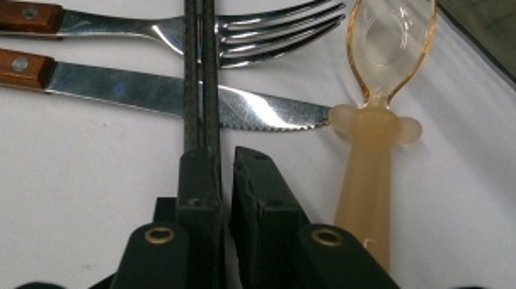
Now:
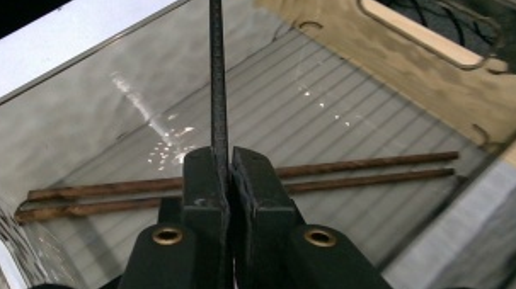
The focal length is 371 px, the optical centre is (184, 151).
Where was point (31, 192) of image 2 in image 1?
out of view
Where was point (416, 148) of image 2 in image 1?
out of view
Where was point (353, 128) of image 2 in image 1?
out of view
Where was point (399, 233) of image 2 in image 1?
out of view
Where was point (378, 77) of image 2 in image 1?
out of view
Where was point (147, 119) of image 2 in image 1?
out of view
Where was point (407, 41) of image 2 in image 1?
out of view
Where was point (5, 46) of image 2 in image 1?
out of view
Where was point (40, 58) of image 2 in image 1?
out of view
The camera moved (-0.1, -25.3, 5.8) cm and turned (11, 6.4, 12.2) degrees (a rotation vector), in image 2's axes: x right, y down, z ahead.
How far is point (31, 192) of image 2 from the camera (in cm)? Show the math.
Match in image 1: out of view, so can't triangulate
Estimated depth ≈ 21.7 cm
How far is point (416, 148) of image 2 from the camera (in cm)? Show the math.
Match in image 1: out of view, so can't triangulate
Estimated depth ≈ 22.1 cm
